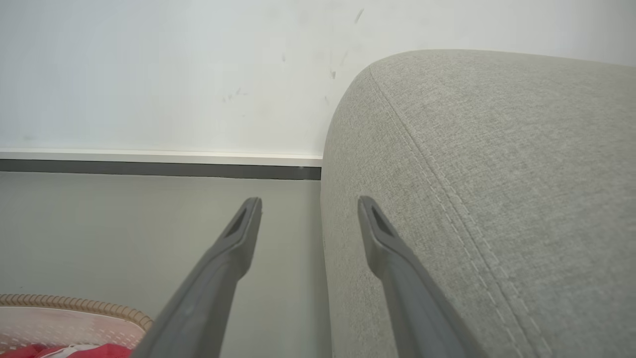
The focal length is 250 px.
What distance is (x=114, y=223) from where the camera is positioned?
0.469 meters

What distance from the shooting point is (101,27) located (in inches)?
14.55

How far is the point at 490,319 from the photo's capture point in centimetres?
8.6

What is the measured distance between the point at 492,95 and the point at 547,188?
8.8cm

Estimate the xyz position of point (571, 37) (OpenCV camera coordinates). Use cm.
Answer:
(42.6, -26.7, 38.2)

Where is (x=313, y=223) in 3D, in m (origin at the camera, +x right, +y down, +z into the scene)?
(-0.012, 0.058, 0.500)

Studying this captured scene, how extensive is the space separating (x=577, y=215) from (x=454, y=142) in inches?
2.63

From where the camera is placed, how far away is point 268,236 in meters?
0.474

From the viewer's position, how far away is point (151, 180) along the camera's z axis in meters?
0.560

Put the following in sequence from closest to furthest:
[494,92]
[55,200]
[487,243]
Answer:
[487,243] → [494,92] → [55,200]

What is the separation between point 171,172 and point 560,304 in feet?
2.167

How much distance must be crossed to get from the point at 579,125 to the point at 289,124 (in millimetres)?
427

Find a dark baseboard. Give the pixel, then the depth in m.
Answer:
(148, 169), 0.563 m

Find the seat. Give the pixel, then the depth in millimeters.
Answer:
[497, 174], 116 millimeters

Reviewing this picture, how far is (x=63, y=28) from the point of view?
1.200 ft

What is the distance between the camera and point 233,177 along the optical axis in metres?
0.579

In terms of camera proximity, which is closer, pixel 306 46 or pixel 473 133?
pixel 473 133

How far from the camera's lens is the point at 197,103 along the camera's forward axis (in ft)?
1.503

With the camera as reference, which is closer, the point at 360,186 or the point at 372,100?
the point at 360,186
